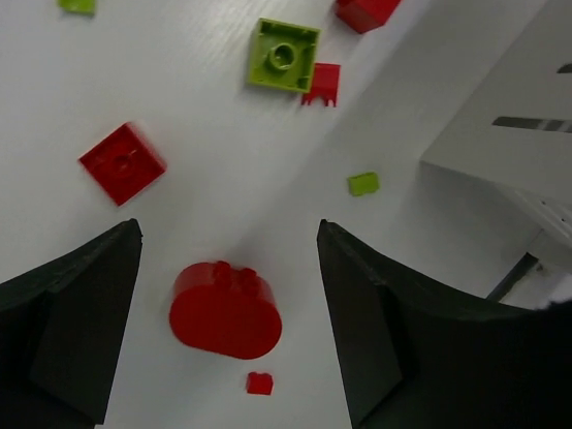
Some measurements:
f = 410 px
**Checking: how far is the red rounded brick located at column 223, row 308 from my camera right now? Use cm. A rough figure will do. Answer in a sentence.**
Seen from the camera, the red rounded brick located at column 223, row 308 lies at a depth of 22 cm.

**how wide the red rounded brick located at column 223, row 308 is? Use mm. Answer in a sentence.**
For the red rounded brick located at column 223, row 308, the width is 61 mm.

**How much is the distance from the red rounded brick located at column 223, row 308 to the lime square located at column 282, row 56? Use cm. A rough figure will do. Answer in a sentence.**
As the crow flies, the red rounded brick located at column 223, row 308 to the lime square located at column 282, row 56 is 14 cm.

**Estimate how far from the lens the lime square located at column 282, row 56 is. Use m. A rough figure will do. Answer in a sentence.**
The distance between the lens and the lime square located at column 282, row 56 is 0.21 m.

